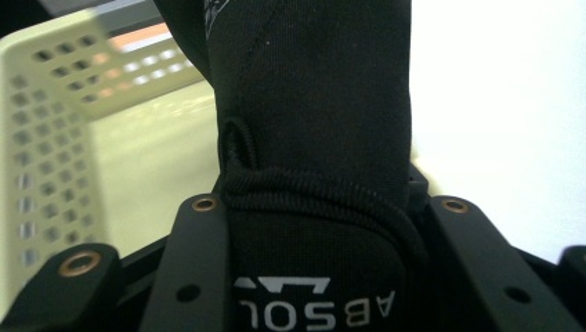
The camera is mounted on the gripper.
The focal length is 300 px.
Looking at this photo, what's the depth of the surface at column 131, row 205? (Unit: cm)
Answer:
23.1 cm
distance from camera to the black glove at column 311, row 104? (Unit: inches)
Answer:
2.9 in
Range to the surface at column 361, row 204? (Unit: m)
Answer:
0.069 m
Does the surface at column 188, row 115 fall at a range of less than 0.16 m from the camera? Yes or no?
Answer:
no
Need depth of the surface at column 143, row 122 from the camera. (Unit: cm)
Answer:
26.1 cm
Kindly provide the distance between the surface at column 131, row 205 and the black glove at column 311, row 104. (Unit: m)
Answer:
0.209 m
